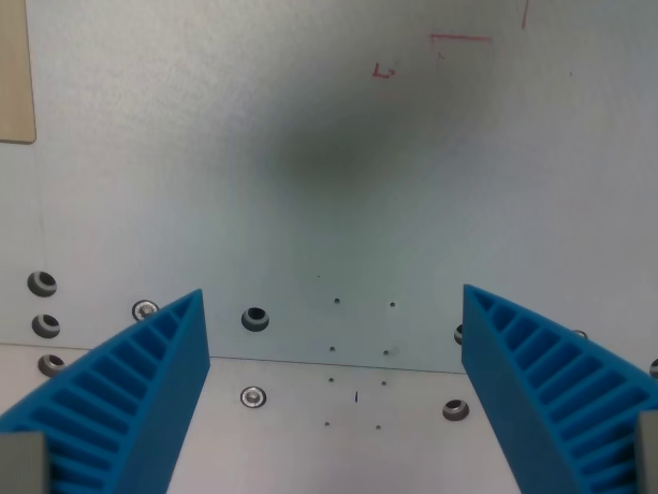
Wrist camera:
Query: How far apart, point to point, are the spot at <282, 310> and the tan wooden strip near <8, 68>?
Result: 8.3 in
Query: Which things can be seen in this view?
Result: Two blue gripper fingers, a pale surface with holes, some red marks and a tan piece at the upper left edge are in view.
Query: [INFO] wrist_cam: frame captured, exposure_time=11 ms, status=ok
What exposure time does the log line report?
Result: The log line reports an exposure time of 11 ms.
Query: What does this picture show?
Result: It shows a downward view of a pale surface with holes and a few red marks, with two ribbed blue gripper fingers at the lower left and right.
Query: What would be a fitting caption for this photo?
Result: A robot gripper's blue fingers over a pale, mostly bare surface.
